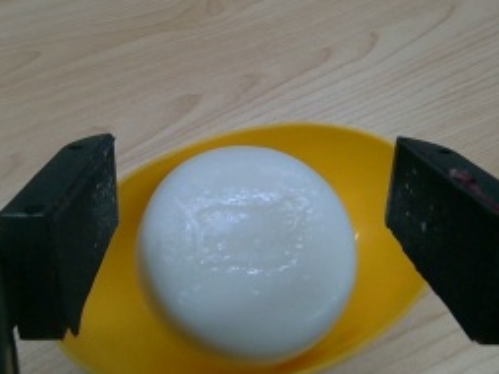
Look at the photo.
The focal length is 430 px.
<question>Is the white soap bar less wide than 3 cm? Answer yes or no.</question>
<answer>No.</answer>
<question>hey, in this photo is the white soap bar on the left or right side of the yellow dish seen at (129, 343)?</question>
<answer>Right.</answer>
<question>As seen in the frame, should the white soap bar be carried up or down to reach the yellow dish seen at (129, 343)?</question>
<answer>Down.</answer>
